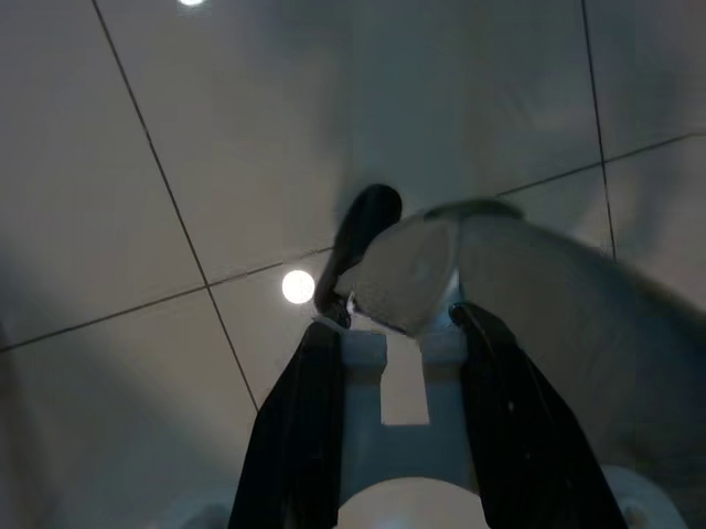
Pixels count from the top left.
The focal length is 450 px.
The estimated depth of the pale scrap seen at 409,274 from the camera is 25.3 cm.
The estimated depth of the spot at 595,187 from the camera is 65.5 cm.
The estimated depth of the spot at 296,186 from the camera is 60.1 cm.
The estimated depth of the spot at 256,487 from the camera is 6.3 cm.
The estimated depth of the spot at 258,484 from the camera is 6.4 cm.
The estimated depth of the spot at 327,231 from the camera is 62.4 cm.
